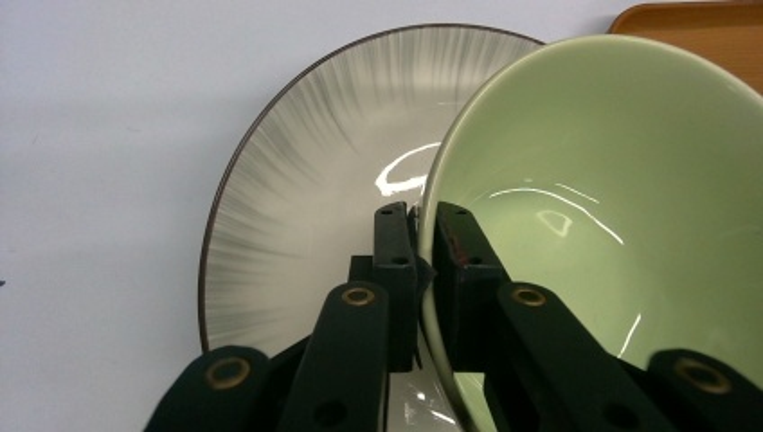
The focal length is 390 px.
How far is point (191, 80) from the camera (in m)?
0.15
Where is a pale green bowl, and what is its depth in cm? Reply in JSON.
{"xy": [600, 159], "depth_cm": 12.3}
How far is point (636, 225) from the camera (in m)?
0.13
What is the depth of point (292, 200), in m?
0.13
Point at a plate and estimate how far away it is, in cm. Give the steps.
Location: (335, 155)
Edges: (200, 326), (447, 26)
Size in pixels = √((447 - 200)² + (326 - 26)²) = 389 px
Physical size ≈ 12.9 cm
Distance from the camera = focal length · physical size / size in pixels = 390 · 12.9 / 389 = 12.9 cm
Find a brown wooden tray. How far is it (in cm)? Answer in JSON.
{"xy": [713, 29], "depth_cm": 21.1}
